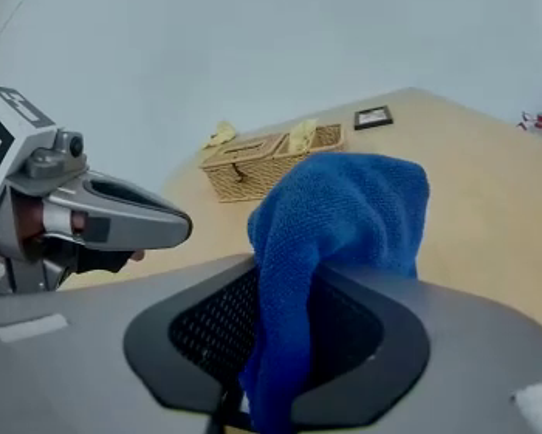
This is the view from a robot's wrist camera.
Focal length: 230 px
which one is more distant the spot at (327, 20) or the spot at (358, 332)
The spot at (327, 20).
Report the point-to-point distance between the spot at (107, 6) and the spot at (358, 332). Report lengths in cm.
148.0cm.
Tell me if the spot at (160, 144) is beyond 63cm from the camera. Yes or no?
Yes.
